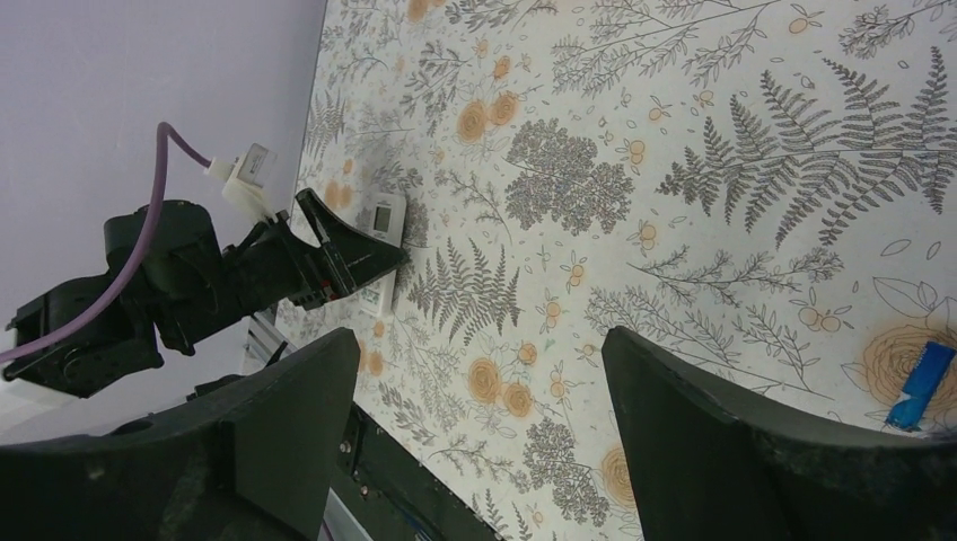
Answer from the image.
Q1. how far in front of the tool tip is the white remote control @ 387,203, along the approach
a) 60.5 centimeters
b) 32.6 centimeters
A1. b

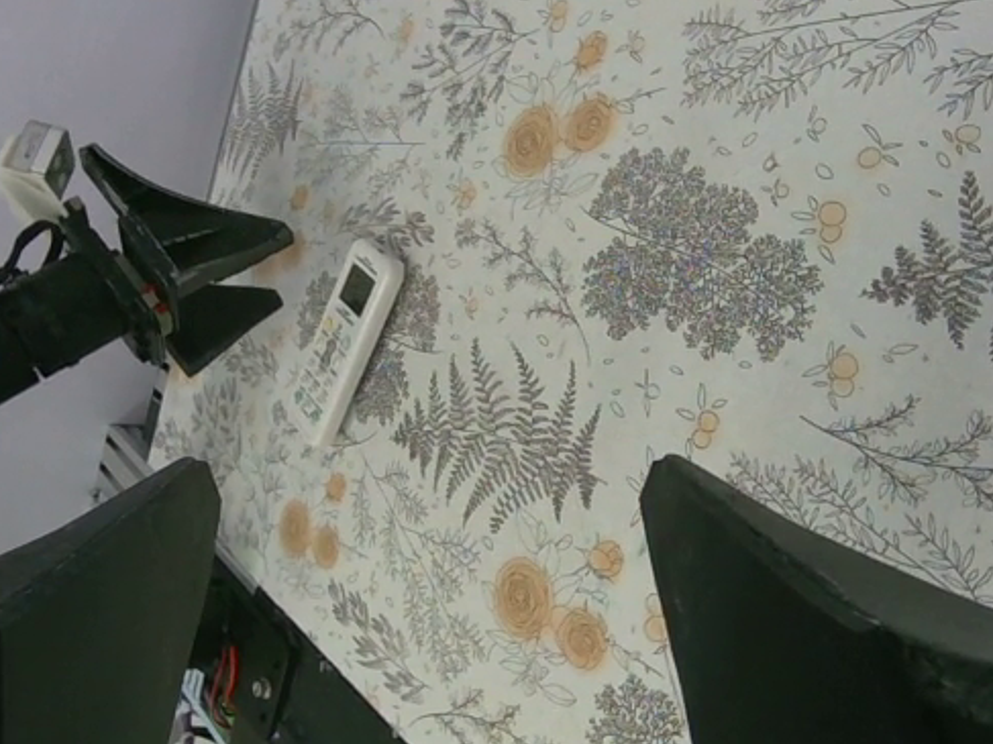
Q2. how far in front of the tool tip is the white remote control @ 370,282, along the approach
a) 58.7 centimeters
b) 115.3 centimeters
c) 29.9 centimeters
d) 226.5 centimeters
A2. c

